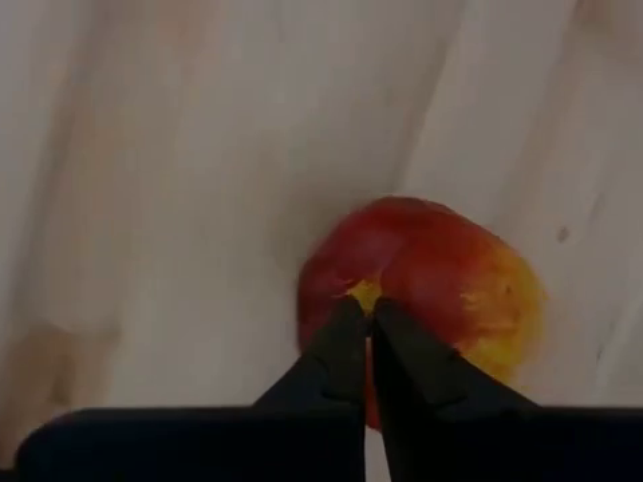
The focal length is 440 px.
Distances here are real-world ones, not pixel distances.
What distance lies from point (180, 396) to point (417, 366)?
0.159 meters

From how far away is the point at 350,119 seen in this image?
18.4 cm

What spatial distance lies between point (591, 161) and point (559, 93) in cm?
3.6

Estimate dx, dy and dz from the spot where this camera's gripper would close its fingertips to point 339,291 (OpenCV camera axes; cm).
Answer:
(-0.8, -0.6, 1.0)

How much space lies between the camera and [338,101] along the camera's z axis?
182 millimetres

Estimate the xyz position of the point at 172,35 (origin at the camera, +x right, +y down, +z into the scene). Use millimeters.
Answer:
(-58, -81, 171)

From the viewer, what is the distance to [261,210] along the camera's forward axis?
187 mm

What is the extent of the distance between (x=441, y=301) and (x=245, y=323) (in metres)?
0.106

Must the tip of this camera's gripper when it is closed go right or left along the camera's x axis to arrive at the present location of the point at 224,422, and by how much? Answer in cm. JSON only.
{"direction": "left", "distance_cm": 2.0}

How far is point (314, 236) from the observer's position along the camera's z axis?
7.53 inches

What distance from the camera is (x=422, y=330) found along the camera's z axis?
0.277ft

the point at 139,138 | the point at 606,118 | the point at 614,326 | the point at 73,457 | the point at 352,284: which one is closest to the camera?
the point at 73,457

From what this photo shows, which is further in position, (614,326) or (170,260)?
(614,326)

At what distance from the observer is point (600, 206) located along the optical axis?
20.4 centimetres

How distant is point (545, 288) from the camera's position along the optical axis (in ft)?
0.684

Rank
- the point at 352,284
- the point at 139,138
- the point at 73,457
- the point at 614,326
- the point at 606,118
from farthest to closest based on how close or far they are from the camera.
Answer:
the point at 614,326 > the point at 606,118 > the point at 139,138 > the point at 352,284 > the point at 73,457

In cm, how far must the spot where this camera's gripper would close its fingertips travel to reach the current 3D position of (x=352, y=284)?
1.3

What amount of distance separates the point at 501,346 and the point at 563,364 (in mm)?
128

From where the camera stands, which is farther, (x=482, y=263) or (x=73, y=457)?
(x=482, y=263)

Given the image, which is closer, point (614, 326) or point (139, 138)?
point (139, 138)

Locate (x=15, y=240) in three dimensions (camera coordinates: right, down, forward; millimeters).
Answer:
(-125, 0, 178)

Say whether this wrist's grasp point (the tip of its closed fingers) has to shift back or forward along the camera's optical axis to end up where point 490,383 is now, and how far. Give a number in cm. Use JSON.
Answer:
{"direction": "back", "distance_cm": 4.6}

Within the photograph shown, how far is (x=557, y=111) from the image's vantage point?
19.3 centimetres

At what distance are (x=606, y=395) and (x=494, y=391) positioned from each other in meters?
0.215

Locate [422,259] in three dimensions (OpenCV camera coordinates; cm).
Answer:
(2.7, 0.5, 11.7)

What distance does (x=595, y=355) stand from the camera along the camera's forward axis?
0.717 feet

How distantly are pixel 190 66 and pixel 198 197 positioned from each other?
5.2cm
